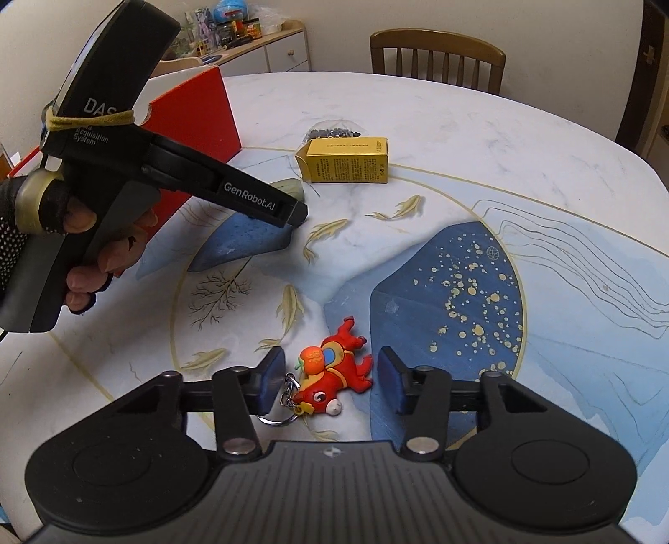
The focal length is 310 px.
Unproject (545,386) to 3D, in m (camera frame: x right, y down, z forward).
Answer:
(0.126, 0.063, 0.144)

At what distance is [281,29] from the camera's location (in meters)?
0.90

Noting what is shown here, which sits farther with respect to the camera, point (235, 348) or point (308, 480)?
point (235, 348)

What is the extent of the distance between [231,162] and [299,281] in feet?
0.66

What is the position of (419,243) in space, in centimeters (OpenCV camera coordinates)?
(6.3, -2.7, 21.9)

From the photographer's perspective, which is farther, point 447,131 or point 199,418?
point 447,131

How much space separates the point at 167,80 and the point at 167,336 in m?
0.31

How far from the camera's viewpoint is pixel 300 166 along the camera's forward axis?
266 millimetres

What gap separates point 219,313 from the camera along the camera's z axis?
0.656ft

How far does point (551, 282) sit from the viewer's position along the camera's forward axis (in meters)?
0.19

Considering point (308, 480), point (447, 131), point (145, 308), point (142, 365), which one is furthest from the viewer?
point (447, 131)

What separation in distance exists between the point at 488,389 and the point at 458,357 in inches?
3.68

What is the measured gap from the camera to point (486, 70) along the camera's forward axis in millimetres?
767

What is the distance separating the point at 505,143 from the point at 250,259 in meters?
0.31

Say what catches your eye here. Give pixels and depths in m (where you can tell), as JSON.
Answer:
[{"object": "green case", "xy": [290, 191]}, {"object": "bag", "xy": [332, 130], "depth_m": 0.292}, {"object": "yellow carton", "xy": [349, 161], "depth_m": 0.252}, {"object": "box", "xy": [192, 121], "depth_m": 0.254}, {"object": "red toy keychain", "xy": [332, 376], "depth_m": 0.155}]

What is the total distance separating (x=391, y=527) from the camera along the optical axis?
0.04 meters

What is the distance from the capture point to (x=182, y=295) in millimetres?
213

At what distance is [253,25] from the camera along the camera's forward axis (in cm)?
79.3
